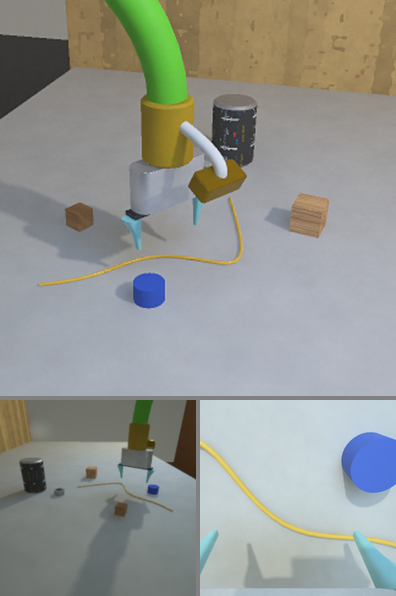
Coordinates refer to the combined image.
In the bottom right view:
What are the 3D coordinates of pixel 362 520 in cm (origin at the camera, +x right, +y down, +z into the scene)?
(5.9, 2.1, 17.4)

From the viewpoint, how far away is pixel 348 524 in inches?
6.91

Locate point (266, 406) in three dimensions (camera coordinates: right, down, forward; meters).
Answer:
(-0.021, -0.063, 0.126)

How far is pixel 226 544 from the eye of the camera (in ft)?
0.590

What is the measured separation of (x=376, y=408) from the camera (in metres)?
0.131

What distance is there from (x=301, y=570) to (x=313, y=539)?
0.146 ft

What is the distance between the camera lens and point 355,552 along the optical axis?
192mm

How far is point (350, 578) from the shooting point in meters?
0.210

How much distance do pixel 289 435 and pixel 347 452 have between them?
0.044 m

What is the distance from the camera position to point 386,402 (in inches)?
5.10

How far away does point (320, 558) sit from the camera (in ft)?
0.638

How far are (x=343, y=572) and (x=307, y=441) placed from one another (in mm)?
147

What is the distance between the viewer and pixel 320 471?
0.150 metres

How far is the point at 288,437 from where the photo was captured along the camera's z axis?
0.447ft

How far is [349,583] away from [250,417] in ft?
0.648

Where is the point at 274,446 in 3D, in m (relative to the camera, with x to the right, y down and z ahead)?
(-0.018, -0.039, 0.139)
